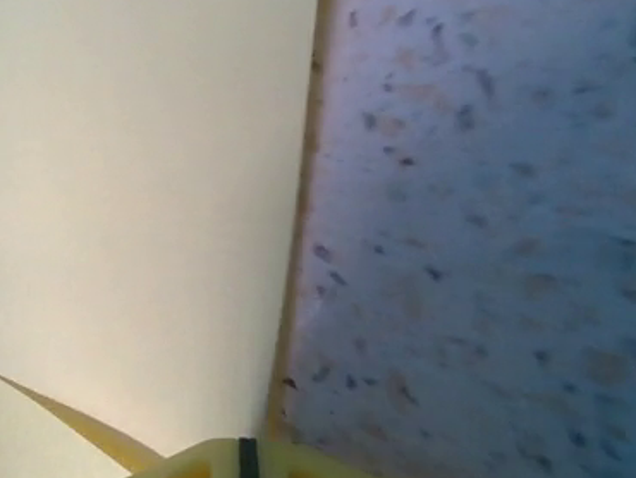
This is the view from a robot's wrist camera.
### From where this photo was taken, how far away is point (561, 219)? Report lengths in mm. Return JSON.
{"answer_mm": 72}

### Tell me how far it is between point (146, 451) and point (561, 219). Report lengths in mm. Return JSON.
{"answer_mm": 79}

### How much depth separates point (483, 110) from point (146, 451)? Report lengths in mm. Return JSON.
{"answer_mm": 41}

### How far is point (222, 212) from me, looking through this camera? Report lengths in mm. Return JSON.
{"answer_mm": 94}

### Please verify whether the lens is less than 120 mm from point (148, 105). Return JSON.
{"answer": true}

### Point (232, 159) is it farther from camera than point (28, 473)? Return JSON.
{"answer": false}

### Can you measure point (148, 105) to point (483, 110)? Report lengths in mm. Return JSON.
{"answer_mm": 49}

